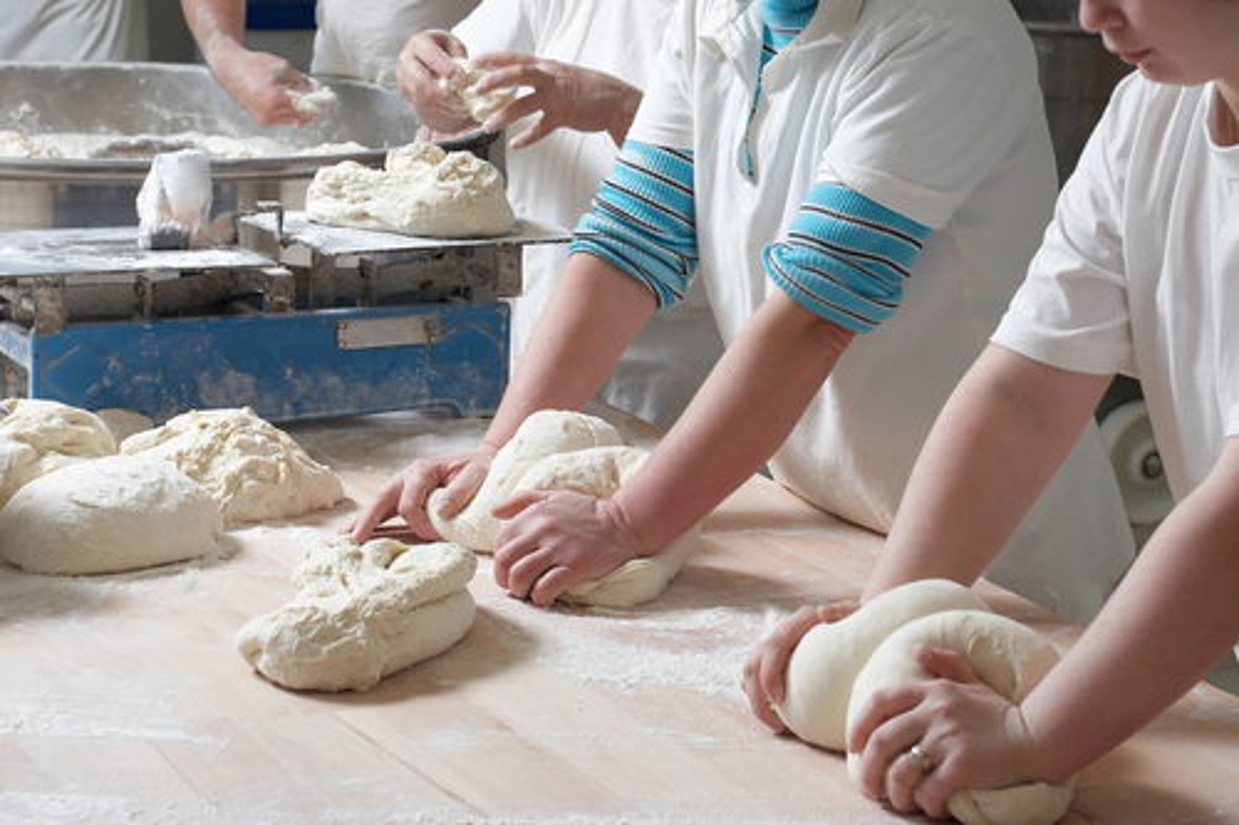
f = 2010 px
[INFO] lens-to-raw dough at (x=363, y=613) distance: 191 centimetres
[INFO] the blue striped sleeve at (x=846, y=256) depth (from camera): 212 centimetres
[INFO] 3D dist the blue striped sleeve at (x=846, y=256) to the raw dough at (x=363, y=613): 64 centimetres
